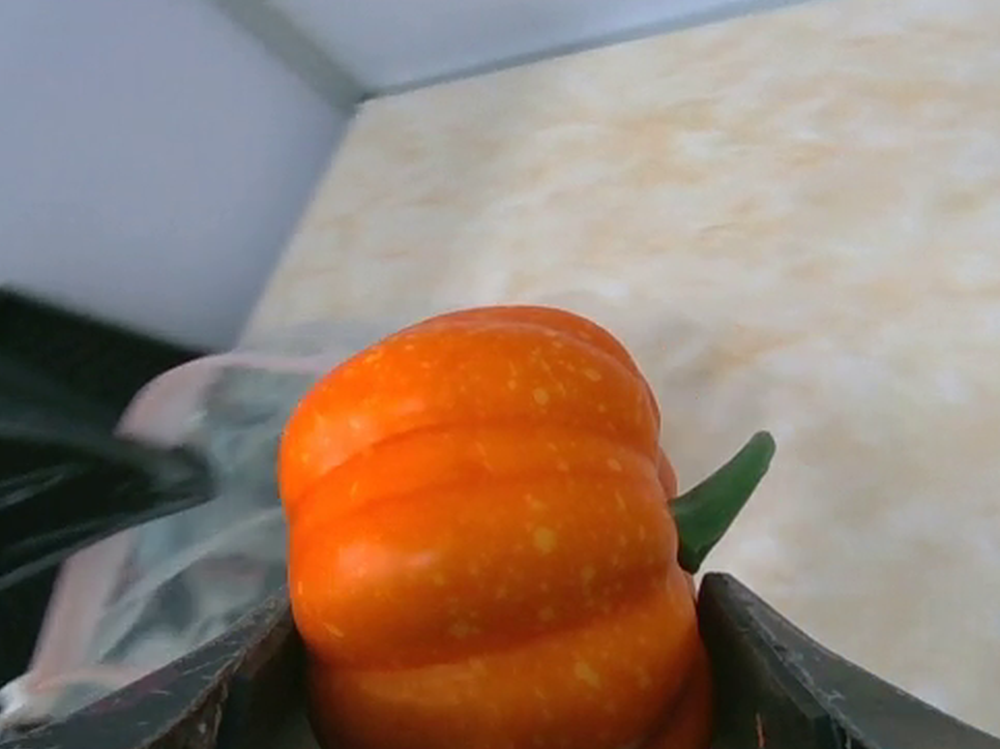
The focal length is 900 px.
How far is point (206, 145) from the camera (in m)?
0.874
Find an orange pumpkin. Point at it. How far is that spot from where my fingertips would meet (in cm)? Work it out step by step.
Where the fingertips would meet: pixel (523, 595), depth ≈ 14.9 cm
Orange pumpkin: pixel (500, 549), depth ≈ 10.3 cm
Ahead = object depth - fingertip depth = 10.3 - 14.9 = -4.6 cm
Right of the fingertips ≈ -0.1 cm
Down from the fingertips ≈ -1.2 cm
Distance = √(ahead² + right² + down²) = √((-4.6)² + (-0.1)² + (-1.2)²) = 4.8 cm
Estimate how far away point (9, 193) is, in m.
0.768
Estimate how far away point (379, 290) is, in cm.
74.3
